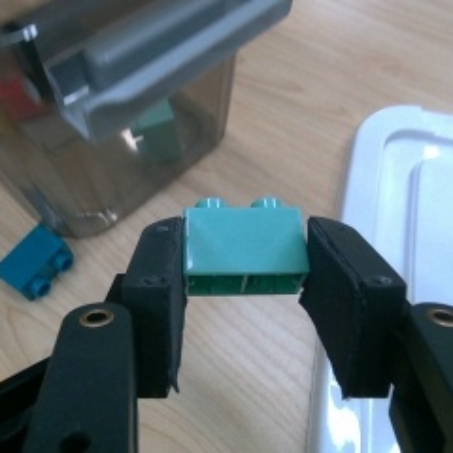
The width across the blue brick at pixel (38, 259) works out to 3.0 cm.
